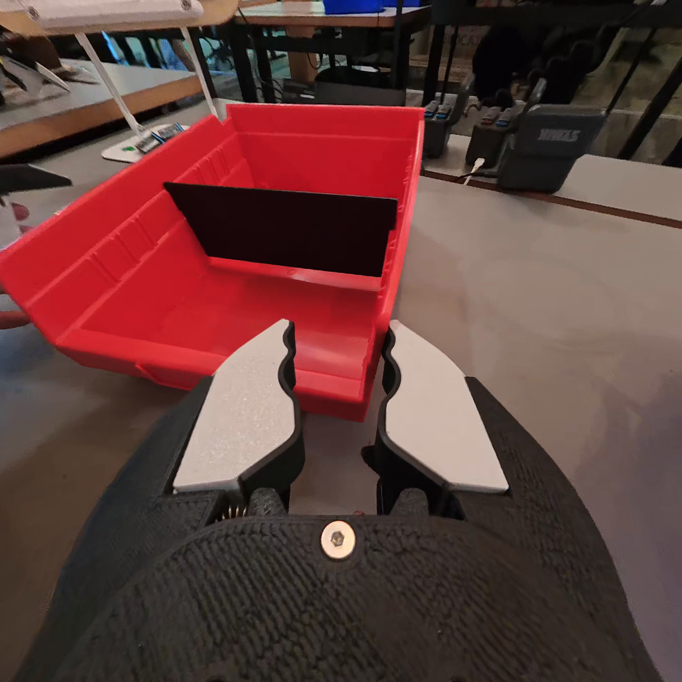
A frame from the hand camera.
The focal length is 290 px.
Question: Given the grey table at 535,295 and the spot at 32,460, return the one closer to the camera.
Answer: The spot at 32,460

Question: How far off is the black divider at 291,230 from whoever took this picture, in inches?
Answer: 9.6 inches

Question: Which one is farther, camera-wise: the spot at 268,30 or the spot at 373,346?
Answer: The spot at 268,30

Question: What margin of depth does the spot at 655,78 have over the spot at 452,376, in inches?
Answer: 117.9 inches

Question: Give me the range from the camera to the spot at 386,236. (in inches)
Answer: 8.9 inches

